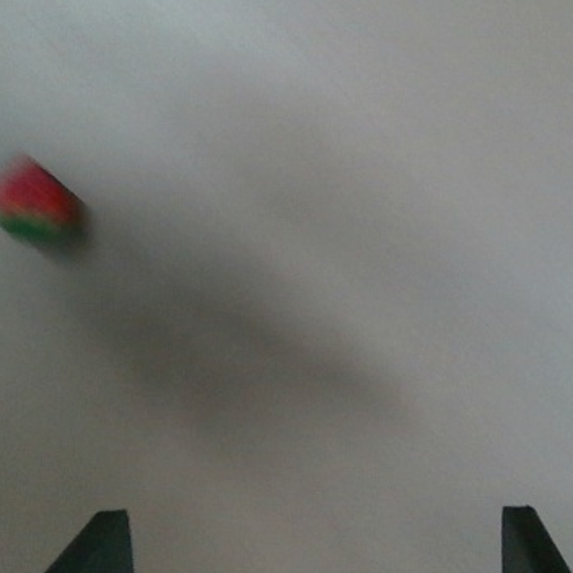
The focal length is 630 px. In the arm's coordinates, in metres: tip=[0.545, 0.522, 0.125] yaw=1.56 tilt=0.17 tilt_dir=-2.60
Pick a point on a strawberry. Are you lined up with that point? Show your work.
Strawberry: at (34, 204)
Going straight down, the gripper lands at: (356, 428)
Gap right in the picture ≈ -0.144 m
Gap up in the picture ≈ 0.102 m
Picture right, in the arm's axes = (cos(yaw), sin(yaw)) = (cos(1.56), sin(1.56)) = (0.011, 1.000)
Picture up, in the arm's axes = (-sin(yaw), cos(yaw)) = (-1.000, 0.011)
Move = gap right * picture right + gap up * picture up = -0.144 * (0.011, 1.000) + 0.102 * (-1.000, 0.011) = (-0.104, -0.143) m
Goal = tip + move = (0.545, 0.522) + (-0.104, -0.143) = (0.441, 0.379) m
Distance to move = sqrt((-0.104)^2 + (-0.143)^2) = 0.177 m
Lined up (within 0.02 m)? 0.177 >= 0.02, so no
